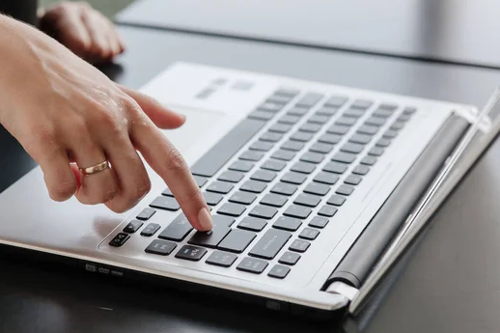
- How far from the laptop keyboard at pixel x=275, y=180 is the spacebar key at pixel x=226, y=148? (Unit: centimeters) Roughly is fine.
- 6 cm
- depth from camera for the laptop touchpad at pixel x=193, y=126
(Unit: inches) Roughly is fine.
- 39 in
